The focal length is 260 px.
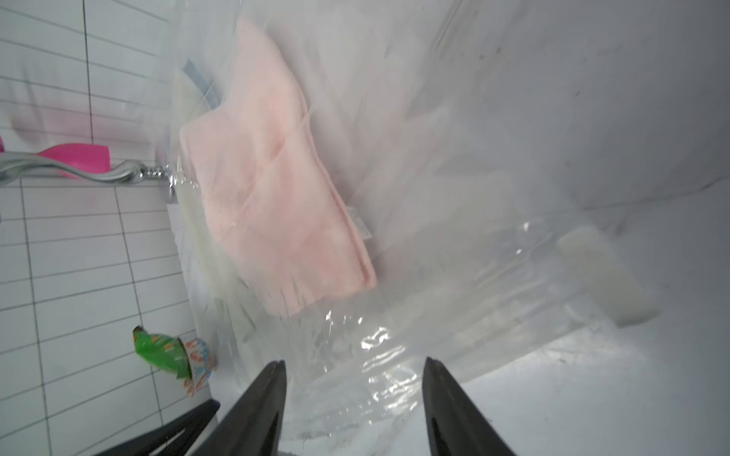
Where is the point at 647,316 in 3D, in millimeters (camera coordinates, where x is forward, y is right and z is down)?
(117, 134, 38)

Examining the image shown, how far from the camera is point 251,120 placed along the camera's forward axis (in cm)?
29.2

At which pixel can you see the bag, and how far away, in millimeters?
(435, 315), 192 millimeters

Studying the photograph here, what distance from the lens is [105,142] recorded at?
66.8cm

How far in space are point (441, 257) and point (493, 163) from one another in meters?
0.07

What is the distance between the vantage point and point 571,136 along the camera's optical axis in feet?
0.42

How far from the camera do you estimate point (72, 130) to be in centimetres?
61.1

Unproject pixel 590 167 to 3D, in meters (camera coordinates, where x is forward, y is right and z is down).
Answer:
(0.124, 0.113, -0.027)

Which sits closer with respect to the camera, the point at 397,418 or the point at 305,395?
the point at 397,418

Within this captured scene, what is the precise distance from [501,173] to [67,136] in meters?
0.93

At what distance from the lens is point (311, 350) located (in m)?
0.31

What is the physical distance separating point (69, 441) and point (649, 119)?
35.37 inches

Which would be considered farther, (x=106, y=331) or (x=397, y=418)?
(x=106, y=331)

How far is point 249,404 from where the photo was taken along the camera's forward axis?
0.231 ft

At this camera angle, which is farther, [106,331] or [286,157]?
[106,331]

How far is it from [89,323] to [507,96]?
0.87 metres

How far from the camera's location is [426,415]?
0.10m

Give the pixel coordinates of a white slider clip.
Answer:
(604,277)

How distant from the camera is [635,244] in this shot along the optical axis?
0.12 metres
